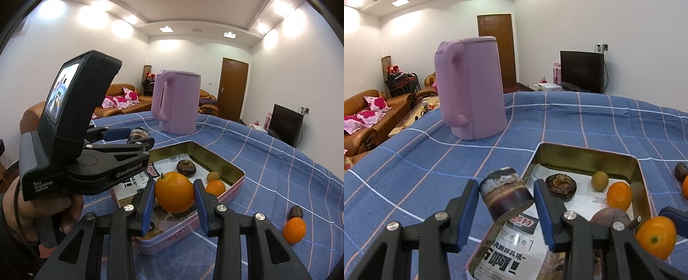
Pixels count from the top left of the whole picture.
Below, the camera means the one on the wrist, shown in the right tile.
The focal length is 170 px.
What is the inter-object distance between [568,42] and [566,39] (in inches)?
1.95

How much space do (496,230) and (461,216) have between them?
0.08 metres

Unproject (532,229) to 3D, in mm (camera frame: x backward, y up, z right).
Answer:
(-163, -98, 19)

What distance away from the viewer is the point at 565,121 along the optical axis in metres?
0.39

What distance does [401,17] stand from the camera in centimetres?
258.1

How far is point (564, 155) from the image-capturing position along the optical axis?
0.24 metres

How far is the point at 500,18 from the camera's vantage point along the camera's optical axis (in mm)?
3477

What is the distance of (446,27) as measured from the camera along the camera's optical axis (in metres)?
3.15

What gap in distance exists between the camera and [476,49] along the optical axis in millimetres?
279

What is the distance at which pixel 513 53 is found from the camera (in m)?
4.04

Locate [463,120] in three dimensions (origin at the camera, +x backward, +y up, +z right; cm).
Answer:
(-31.4, 3.8, -10.3)

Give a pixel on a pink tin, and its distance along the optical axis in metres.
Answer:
(586, 155), 0.224 metres

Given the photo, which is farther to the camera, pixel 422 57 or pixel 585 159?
pixel 422 57

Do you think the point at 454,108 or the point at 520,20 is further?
the point at 520,20

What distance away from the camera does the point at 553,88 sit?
207.1 cm

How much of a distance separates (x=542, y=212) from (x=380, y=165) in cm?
29.9

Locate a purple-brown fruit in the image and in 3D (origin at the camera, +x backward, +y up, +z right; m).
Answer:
(609,217), at (-0.123, -0.069, 0.087)

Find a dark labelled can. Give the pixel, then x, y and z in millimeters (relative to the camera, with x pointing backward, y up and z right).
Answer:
(506,196), at (-104, -37, -6)

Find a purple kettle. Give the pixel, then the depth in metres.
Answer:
(470, 88), 0.306 metres

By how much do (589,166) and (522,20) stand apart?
161.53 inches

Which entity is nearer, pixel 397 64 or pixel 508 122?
pixel 508 122
